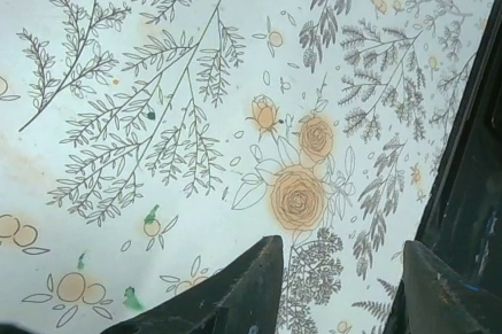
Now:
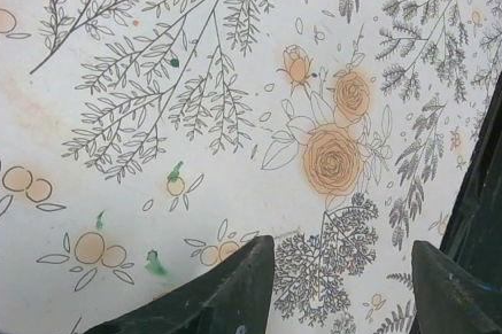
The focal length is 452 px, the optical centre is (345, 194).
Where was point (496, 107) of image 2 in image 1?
[455, 142]
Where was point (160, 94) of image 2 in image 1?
[137, 145]
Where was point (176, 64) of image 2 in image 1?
[152, 117]
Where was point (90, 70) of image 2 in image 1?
[73, 126]
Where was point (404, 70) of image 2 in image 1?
[366, 113]
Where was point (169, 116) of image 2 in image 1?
[146, 164]
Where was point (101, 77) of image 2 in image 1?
[84, 131]
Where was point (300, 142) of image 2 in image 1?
[268, 183]
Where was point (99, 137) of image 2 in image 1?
[81, 185]
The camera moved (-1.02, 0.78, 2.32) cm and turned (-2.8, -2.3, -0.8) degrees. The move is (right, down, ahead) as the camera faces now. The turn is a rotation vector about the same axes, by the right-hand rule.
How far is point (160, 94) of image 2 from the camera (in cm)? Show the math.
In image 1: (137, 145)
Lens distortion: small
With the camera's turn undone = (137, 145) rotated by (2.8, 2.3, 0.8) degrees = (158, 121)
Shift in y = 121 - 94 = 27 px
Pixels from centre = 121 - 194 = -73 px
Depth = (focal length * move down - pixels from centre * move ahead) / shift = (452 * 0.78 - (-73) * 2.32) / 27 = (352.56 - (-169.36)) / 27 = 521.92 / 27 = 19.3 cm
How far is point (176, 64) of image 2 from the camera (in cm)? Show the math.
In image 1: (152, 117)
Lens distortion: small
With the camera's turn undone = (152, 117) rotated by (2.8, 2.3, 0.8) degrees = (173, 93)
Shift in y = 93 - 64 = 29 px
Pixels from centre = 93 - 194 = -101 px
Depth = (focal length * move down - pixels from centre * move ahead) / shift = (452 * 0.78 - (-101) * 2.32) / 29 = (352.56 - (-234.32)) / 29 = 586.88 / 29 = 20.2 cm
